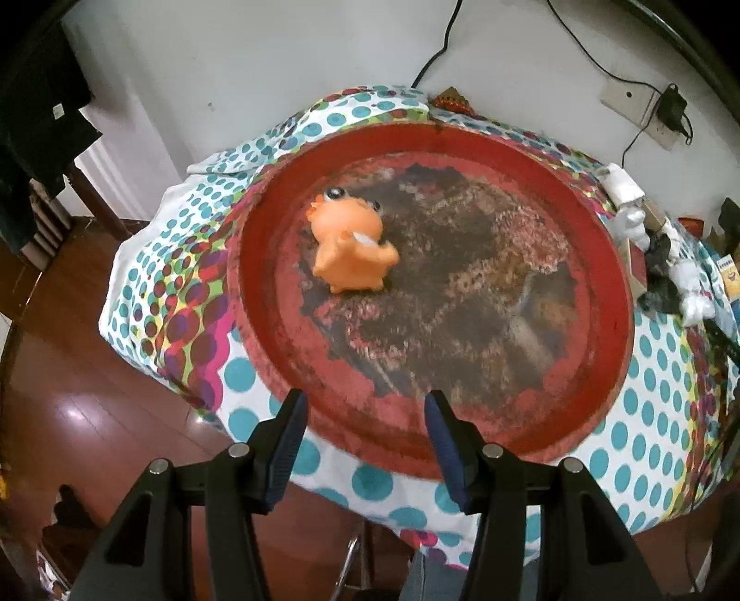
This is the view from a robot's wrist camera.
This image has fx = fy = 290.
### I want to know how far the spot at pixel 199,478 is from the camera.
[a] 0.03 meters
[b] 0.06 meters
b

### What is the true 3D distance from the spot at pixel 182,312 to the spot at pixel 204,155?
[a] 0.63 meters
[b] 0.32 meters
a

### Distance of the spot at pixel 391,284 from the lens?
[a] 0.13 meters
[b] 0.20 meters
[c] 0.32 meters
b

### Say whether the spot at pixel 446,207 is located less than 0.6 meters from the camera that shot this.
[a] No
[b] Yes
b

